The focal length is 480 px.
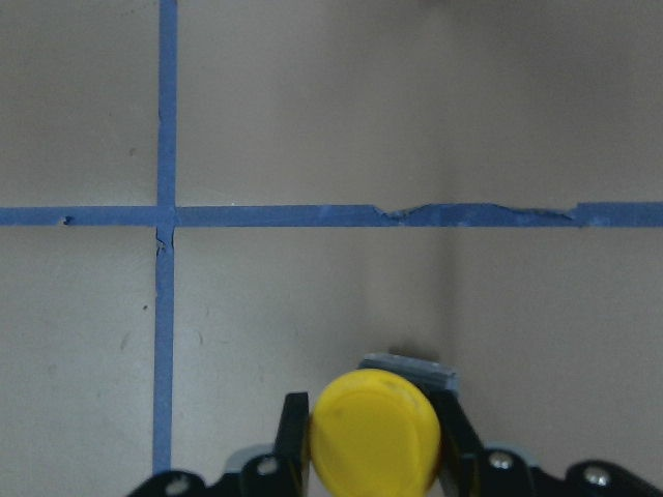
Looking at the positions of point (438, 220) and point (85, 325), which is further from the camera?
point (85, 325)

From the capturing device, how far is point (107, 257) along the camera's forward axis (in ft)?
0.809

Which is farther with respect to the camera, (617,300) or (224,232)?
(224,232)

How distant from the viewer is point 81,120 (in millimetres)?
251

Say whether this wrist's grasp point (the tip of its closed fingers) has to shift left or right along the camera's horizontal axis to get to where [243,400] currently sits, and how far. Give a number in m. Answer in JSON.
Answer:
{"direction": "left", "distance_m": 0.054}

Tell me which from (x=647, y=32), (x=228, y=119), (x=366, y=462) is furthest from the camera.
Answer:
(x=228, y=119)

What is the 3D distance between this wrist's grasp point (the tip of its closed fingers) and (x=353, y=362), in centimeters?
5.6

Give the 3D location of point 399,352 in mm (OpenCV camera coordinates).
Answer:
(29, 46, 211)

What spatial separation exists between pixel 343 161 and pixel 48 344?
0.184 metres

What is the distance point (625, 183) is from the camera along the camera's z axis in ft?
0.624

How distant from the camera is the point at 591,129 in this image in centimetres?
19.3

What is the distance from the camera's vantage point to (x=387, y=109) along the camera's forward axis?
0.699 feet

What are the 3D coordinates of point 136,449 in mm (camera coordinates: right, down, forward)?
(-99, 101, 242)

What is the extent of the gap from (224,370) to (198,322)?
0.086ft

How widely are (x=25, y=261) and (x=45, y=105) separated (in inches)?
3.33

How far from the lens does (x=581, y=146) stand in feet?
0.637

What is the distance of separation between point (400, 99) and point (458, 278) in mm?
82

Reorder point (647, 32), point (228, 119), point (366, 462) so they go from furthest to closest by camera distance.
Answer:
point (228, 119) > point (647, 32) > point (366, 462)

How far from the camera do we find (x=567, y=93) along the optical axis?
196 mm

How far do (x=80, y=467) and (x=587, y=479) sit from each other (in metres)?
0.246

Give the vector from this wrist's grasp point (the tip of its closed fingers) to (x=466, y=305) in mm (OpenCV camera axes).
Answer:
(45, -33, 44)

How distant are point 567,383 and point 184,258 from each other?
0.589ft

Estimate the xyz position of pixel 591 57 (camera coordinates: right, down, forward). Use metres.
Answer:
(0.104, -0.077, 0.194)

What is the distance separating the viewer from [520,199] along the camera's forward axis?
0.655 feet

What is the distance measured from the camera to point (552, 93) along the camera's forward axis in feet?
0.646

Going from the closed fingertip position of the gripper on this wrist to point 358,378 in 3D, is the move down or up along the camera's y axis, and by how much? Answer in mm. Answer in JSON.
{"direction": "up", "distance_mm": 19}

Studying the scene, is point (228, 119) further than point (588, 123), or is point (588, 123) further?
point (228, 119)
